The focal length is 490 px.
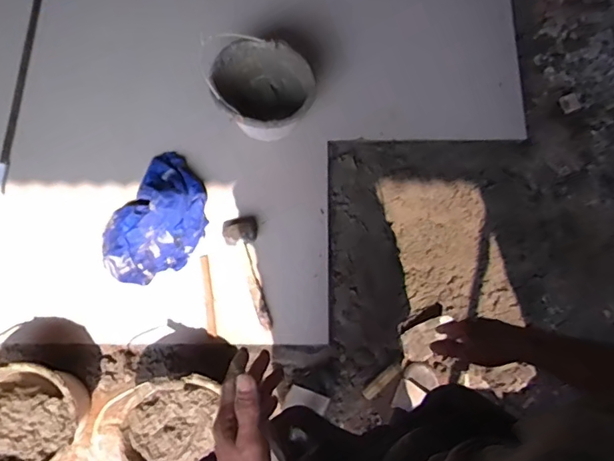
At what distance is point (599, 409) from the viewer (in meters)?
0.56

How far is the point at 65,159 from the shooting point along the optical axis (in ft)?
4.94

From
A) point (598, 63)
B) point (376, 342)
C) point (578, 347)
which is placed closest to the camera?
point (578, 347)

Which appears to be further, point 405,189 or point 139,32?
point 139,32

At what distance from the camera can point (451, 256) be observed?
1.36 metres

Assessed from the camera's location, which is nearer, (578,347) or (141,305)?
(578,347)

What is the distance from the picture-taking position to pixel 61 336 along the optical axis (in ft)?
4.46

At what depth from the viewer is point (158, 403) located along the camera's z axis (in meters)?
1.17

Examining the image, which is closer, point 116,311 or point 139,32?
point 116,311

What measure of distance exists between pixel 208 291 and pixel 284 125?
0.51m

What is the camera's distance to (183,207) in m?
1.37

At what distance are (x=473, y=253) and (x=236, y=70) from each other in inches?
33.18

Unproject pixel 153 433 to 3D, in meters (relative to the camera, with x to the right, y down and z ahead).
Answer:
(-0.359, 0.475, 1.156)

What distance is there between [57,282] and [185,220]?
1.334 ft

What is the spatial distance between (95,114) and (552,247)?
143.1 centimetres

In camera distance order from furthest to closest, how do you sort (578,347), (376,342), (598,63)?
(598,63) → (376,342) → (578,347)

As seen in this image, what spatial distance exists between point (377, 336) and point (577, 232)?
64.6 cm

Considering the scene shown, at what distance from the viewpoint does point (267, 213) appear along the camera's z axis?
1.43 meters

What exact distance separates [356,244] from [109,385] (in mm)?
779

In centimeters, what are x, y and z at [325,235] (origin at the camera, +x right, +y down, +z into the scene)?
(5.4, 1.3, 139.4)

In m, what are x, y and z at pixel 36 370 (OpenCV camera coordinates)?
(-0.639, 0.329, 1.165)

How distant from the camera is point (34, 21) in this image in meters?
1.55

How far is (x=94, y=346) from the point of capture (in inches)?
53.36
